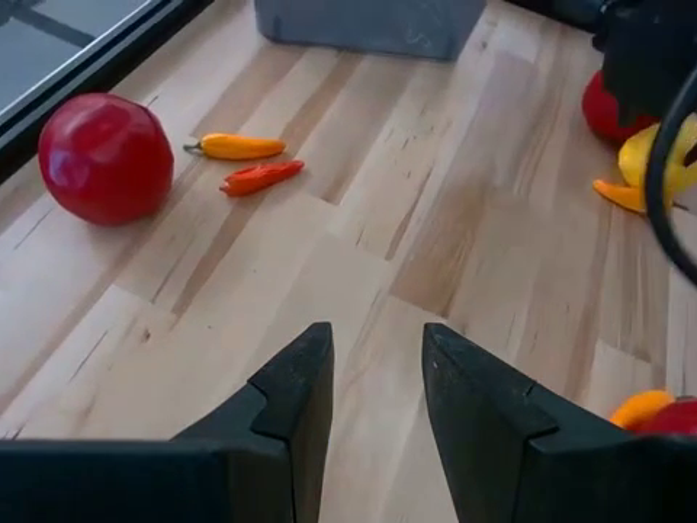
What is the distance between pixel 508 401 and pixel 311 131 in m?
0.298

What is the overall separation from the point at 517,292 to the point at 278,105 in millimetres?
214

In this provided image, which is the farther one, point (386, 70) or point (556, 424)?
point (386, 70)

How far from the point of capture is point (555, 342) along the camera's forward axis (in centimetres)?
27.9

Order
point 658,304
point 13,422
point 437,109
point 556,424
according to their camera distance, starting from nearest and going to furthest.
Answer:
point 556,424, point 13,422, point 658,304, point 437,109

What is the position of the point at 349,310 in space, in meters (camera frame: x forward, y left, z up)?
(0.268, 0.000, -0.028)

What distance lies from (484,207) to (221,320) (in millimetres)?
191

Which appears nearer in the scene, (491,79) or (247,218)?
(247,218)

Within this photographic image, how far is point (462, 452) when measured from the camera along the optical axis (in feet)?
0.265

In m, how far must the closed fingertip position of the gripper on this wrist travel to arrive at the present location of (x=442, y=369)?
0.023

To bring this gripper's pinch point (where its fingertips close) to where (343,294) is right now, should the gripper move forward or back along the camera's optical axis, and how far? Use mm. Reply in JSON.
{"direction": "forward", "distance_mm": 164}

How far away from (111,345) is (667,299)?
0.338 metres

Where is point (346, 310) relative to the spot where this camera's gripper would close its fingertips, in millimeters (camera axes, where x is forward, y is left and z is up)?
(159, 9, -8)

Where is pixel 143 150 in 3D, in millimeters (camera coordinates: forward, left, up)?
(247, 109, 59)

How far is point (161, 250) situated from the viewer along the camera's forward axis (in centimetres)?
26.9

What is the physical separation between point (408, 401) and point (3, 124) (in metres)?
0.289

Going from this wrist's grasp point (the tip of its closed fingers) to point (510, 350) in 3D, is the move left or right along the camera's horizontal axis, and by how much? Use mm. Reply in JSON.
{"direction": "right", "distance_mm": 85}

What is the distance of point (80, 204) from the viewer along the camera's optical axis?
0.242 m

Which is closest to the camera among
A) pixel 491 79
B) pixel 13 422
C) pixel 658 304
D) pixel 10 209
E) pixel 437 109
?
pixel 13 422

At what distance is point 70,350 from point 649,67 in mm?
319

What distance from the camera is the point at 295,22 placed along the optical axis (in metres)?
0.374

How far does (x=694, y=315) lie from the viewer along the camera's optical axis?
0.305 m

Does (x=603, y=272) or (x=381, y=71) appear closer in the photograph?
(x=603, y=272)

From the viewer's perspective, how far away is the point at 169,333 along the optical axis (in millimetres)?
244

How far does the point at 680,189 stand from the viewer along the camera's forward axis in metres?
0.341

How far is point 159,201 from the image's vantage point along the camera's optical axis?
0.272 meters

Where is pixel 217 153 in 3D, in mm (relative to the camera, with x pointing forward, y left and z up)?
(306, 86, 71)
